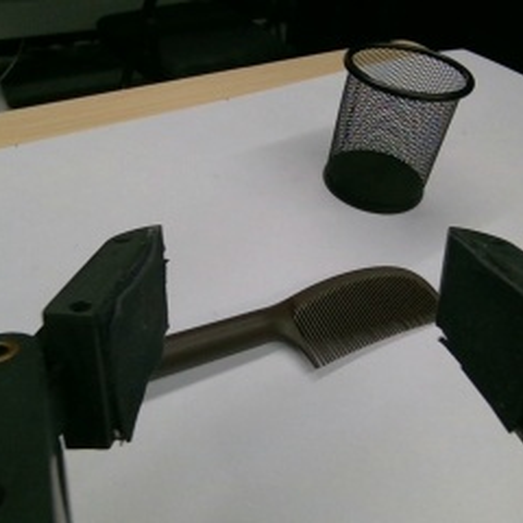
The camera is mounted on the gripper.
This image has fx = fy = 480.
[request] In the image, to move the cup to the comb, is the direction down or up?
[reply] down
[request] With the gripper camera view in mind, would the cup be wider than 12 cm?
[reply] nope
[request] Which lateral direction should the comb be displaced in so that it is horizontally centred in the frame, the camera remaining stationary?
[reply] left
